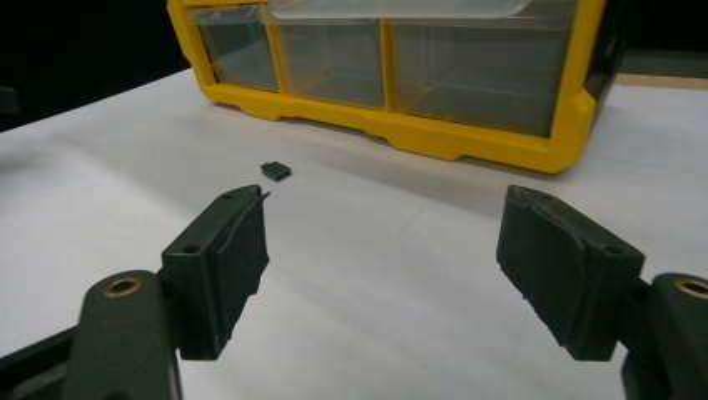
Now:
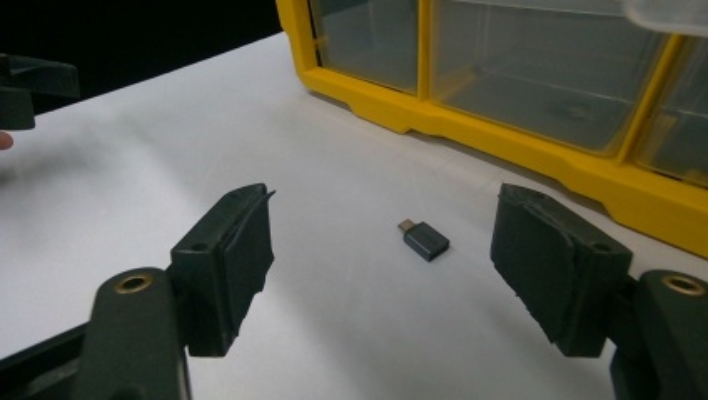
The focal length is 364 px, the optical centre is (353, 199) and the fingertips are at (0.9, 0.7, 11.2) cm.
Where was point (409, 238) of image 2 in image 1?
[265, 170]
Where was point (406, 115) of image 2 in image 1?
[275, 106]
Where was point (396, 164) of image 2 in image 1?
[268, 137]
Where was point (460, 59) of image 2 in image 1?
[311, 67]
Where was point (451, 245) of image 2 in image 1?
[292, 172]
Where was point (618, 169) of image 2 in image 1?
[389, 115]
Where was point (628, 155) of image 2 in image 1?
[391, 107]
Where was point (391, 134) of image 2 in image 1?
[269, 122]
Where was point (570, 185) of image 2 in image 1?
[369, 131]
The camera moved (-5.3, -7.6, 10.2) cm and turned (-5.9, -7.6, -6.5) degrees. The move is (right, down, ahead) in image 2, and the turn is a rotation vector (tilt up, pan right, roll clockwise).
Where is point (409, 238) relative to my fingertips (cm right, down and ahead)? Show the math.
Match in image 1: (265, 170)
Lens distortion: small
Corrected for the turn = (265, 170) rotated by (5.9, 7.6, 6.5) degrees = (320, 126)
Disparity in y = 126 - 238 = -112 px
Pixels from centre = 126 - 199 = -73 px
Depth = (focal length · move down - pixels from centre · move ahead) / disparity = (364 · (-7.6) - (-73) · 10.2) / (-112) = (-2766.4 - (-744.6)) / (-112) = -2021.8 / (-112) = 18.1 cm
Right of the camera = (x - centre x) · depth / focal length = (409 - 353) · 18.1 / 364 = 2.8 cm
Down from the camera = (y - centre y) · depth / focal length = (238 - 199) · 18.1 / 364 = 1.9 cm
From the fingertips = (right, down, depth) - fingertips = (2.8, 1.9, 18.1) - (0.9, 0.7, 11.2) = (1.9, 1.2, 6.9) cm
If I closed now, would that point be between the fingertips? no
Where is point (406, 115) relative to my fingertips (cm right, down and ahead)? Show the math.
Match in image 1: (275, 106)
Lens distortion: small
Corrected for the turn = (275, 106) rotated by (5.9, 7.6, 6.5) degrees = (336, 61)
Disparity in x = 336 - 406 = -70 px
Pixels from centre = 336 - 353 = -17 px
Depth = (focal length · move right - pixels from centre · move ahead) / disparity = (364 · (-5.3) - (-17) · 10.2) / (-70) = (-1929.2 - (-173.4)) / (-70) = -1755.8 / (-70) = 25.1 cm
Right of the camera = (x - centre x) · depth / focal length = (406 - 353) · 25.1 / 364 = 3.7 cm
Down from the camera = (y - centre y) · depth / focal length = (115 - 199) · 25.1 / 364 = -5.8 cm
From the fingertips = (right, down, depth) - fingertips = (3.7, -5.8, 25.1) - (0.9, 0.7, 11.2) = (2.8, -6.5, 13.9) cm
If I closed now, would that point be between the fingertips? no
